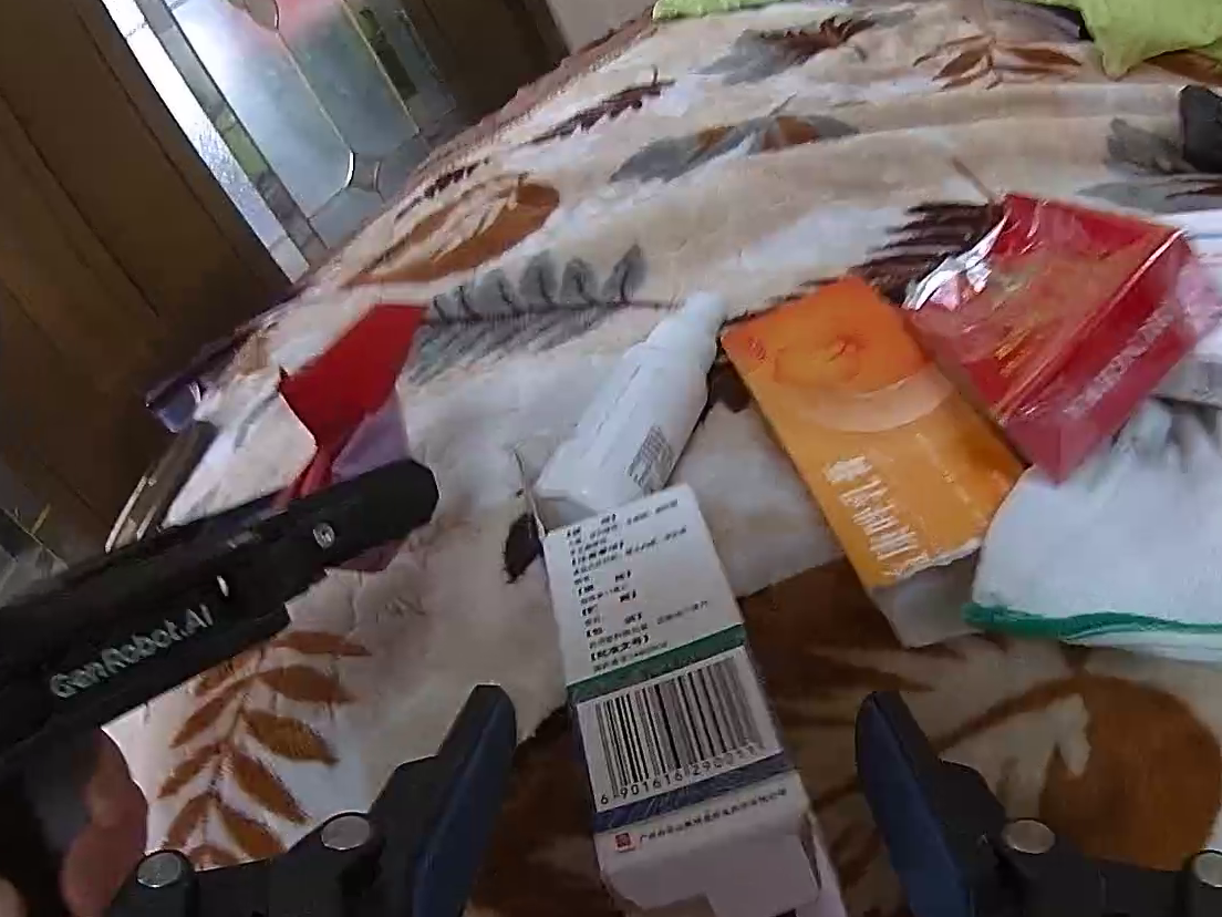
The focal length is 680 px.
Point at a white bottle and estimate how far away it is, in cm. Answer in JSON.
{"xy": [641, 409], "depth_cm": 18.0}
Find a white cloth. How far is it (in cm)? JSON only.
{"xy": [1150, 542], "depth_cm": 10.8}
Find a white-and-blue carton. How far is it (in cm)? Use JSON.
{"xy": [663, 641], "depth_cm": 11.5}
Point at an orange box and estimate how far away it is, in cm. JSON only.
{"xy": [873, 431], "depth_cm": 15.4}
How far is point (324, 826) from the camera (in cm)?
7.4
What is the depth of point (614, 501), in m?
0.160
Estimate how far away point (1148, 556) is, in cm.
10.7
